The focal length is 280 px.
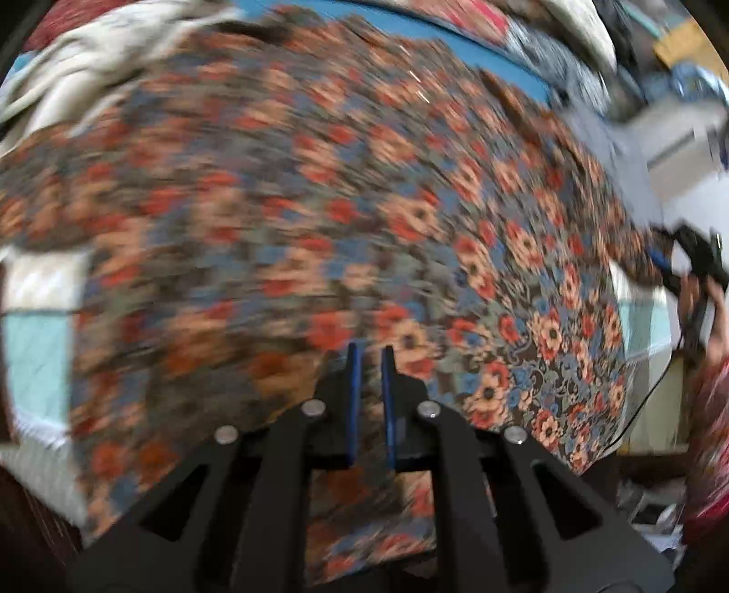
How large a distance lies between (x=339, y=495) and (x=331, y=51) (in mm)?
370

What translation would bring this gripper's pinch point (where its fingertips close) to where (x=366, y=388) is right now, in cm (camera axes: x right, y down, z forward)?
(0.0, 1.3, 0.4)

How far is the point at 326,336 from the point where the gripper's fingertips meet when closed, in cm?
2.5

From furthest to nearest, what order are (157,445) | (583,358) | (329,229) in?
(583,358) > (329,229) > (157,445)

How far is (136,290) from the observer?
112mm

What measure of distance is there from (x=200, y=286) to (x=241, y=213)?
0.155 feet

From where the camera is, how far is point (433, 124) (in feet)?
0.728

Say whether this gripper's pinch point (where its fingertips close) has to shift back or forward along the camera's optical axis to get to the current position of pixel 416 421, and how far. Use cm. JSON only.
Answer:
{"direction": "back", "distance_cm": 5.3}

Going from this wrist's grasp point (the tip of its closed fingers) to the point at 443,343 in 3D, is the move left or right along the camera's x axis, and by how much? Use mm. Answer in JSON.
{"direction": "right", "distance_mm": 44}

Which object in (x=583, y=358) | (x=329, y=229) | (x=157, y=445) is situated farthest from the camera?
(x=583, y=358)

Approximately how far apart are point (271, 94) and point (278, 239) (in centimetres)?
13.7

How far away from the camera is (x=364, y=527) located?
10.7cm

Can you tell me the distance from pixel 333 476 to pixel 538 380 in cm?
15.1

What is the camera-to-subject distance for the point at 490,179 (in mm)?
220

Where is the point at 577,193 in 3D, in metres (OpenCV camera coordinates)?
(0.232, -0.110, 0.233)

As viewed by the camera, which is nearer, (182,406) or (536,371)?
(182,406)

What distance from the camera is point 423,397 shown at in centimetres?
8.9

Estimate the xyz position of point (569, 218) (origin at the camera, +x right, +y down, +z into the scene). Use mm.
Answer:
(215, -79, 236)

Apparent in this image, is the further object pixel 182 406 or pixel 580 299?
pixel 580 299

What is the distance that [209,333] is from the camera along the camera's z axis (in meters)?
0.120

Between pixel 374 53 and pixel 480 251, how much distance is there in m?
0.257

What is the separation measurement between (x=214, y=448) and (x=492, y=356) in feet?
0.520

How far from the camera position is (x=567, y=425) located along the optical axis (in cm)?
16.3

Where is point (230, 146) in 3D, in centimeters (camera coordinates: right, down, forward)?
(-9.2, -9.7, 15.3)

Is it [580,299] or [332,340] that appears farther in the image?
[580,299]

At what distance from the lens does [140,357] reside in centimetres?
10.4

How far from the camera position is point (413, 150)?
0.200 metres
